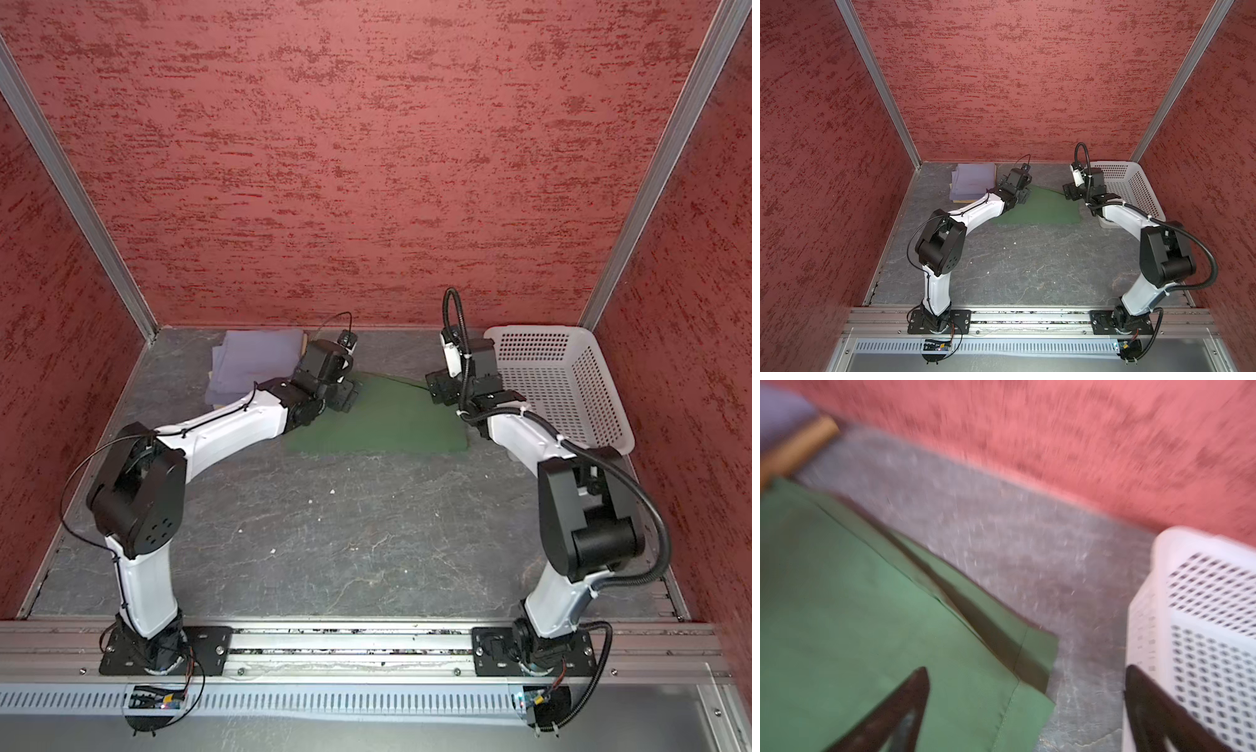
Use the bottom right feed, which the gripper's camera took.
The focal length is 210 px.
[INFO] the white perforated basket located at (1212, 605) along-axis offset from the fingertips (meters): 0.136
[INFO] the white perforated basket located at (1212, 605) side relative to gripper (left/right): right
